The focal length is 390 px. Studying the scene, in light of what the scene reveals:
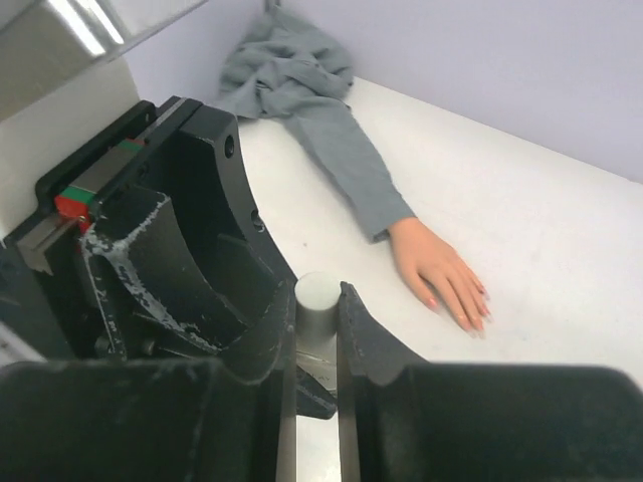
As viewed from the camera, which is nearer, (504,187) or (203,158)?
(203,158)

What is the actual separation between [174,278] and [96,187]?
1.13 inches

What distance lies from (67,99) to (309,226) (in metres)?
0.50

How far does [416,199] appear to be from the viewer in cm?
63.4

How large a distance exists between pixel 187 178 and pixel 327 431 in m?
0.38

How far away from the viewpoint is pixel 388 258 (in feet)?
1.85

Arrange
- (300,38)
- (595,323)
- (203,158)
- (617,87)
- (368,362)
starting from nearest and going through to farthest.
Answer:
(368,362), (203,158), (595,323), (617,87), (300,38)

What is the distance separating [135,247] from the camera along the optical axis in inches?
3.42

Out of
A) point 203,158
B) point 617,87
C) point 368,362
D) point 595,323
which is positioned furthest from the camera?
point 617,87

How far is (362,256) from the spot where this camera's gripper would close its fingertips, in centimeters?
41.9

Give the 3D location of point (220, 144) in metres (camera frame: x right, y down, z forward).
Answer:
(-0.032, -0.031, 0.121)

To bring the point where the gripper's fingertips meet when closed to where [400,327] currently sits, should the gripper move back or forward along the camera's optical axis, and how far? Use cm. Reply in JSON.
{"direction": "forward", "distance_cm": 35.4}

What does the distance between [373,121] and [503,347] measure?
1.527 ft

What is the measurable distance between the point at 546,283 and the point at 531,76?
357 millimetres

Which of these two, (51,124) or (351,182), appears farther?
(351,182)

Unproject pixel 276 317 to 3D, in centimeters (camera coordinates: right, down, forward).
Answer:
(-1.2, 1.9, 10.6)

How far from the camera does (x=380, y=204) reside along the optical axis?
22.23 inches

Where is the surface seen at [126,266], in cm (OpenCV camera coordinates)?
(-4.4, 0.5, 8.7)

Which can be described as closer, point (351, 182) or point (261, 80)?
point (351, 182)

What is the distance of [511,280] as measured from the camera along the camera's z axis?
0.55 m

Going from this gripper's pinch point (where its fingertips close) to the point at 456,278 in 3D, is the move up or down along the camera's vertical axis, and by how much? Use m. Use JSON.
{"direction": "down", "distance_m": 0.026}

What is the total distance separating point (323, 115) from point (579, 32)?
40.6cm

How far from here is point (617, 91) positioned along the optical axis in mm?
606

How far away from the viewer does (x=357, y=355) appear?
82 millimetres

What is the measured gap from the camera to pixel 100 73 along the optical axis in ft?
0.33

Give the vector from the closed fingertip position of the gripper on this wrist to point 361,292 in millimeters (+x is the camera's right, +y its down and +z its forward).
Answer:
(53, 46, 381)

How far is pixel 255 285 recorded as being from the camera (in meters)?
0.16
